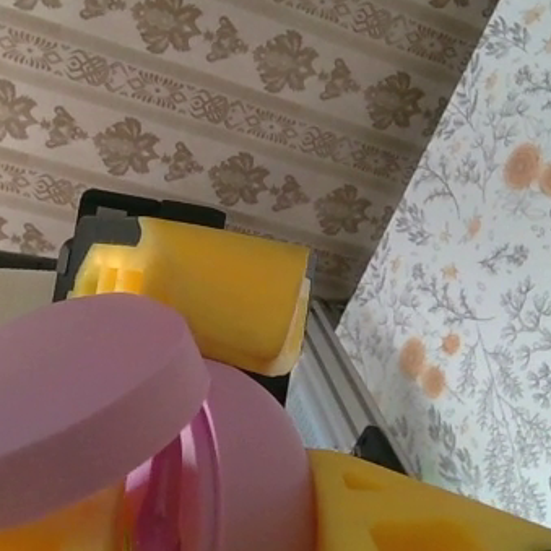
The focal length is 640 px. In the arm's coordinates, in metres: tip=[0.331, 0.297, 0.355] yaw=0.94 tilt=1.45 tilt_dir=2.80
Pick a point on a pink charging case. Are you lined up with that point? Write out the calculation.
Pink charging case: pixel (225, 530)
Where the gripper would land if lowered straight down: (214, 483)
Gap right in the picture ≈ 0.014 m
Gap up in the picture ≈ -0.013 m
Picture right, in the arm's axes = (cos(yaw), sin(yaw)) = (cos(0.94), sin(0.94)) = (0.590, 0.808)
Picture up, in the arm's axes = (-sin(yaw), cos(yaw)) = (-0.808, 0.590)
Move = gap right × picture right + gap up × picture up = 0.014 × (0.590, 0.808) + (-0.013) × (-0.808, 0.590) = (0.019, 0.004) m
New position = tip + move = (0.331, 0.297) + (0.019, 0.004) = (0.350, 0.301) m
Length of the move = √(0.019² + 0.004²) = 0.019 m
Lined up (within 0.02 m)? 0.019 < 0.02, so yes
